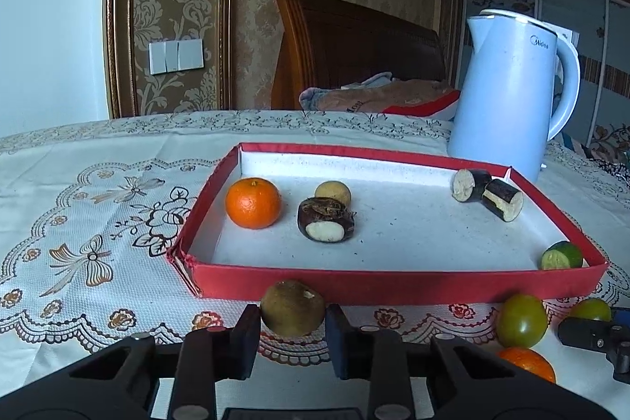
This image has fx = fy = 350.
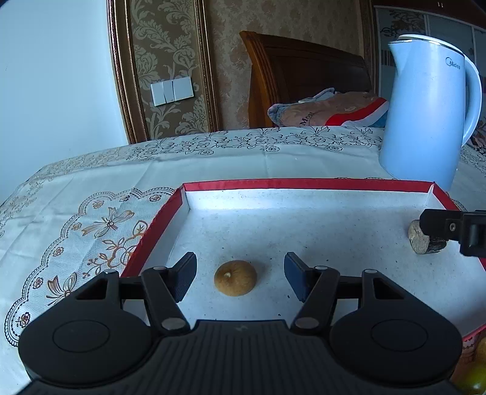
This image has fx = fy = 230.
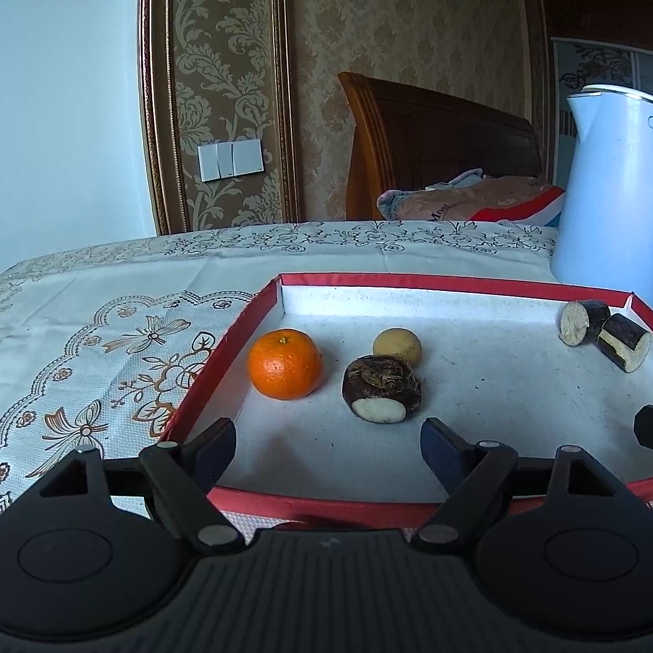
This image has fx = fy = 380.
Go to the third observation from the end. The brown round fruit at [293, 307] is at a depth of 14.7 centimetres.
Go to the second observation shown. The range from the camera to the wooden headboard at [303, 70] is 117.5 centimetres.
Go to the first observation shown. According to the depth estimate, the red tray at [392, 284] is 18.8 centimetres from the camera.
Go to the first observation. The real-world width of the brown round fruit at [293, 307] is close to 2.9 centimetres.
